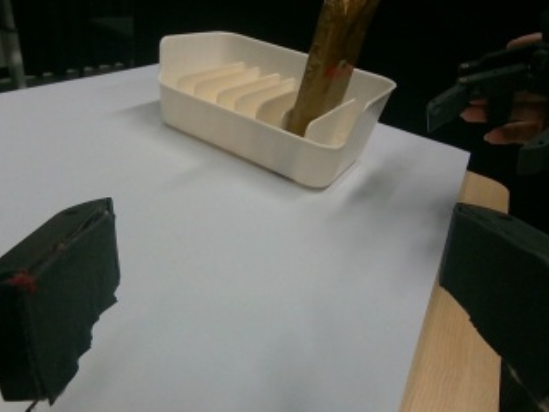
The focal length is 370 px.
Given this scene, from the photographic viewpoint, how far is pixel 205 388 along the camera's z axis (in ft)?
0.60

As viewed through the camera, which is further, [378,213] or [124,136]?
[124,136]

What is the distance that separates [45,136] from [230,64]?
223mm

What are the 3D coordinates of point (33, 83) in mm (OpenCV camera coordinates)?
(-1404, -716, 2055)

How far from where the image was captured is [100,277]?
83mm

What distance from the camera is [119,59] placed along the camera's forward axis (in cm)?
246.2

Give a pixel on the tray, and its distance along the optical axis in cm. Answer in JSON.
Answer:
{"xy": [241, 129], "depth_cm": 36.5}

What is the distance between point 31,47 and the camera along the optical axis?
1.98m

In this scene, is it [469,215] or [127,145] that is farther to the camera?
[127,145]

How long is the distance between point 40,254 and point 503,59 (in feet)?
1.21

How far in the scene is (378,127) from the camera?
557 millimetres

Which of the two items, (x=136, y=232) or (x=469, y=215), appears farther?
(x=136, y=232)

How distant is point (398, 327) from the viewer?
245mm

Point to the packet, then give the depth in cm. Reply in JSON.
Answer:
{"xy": [326, 59], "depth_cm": 33.0}

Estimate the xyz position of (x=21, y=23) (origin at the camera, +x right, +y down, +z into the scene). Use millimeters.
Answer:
(-1357, -982, 1884)

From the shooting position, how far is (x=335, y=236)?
1.026 ft

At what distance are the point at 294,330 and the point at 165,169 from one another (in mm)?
199

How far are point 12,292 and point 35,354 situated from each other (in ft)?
0.04

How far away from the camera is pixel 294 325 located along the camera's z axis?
8.94 inches
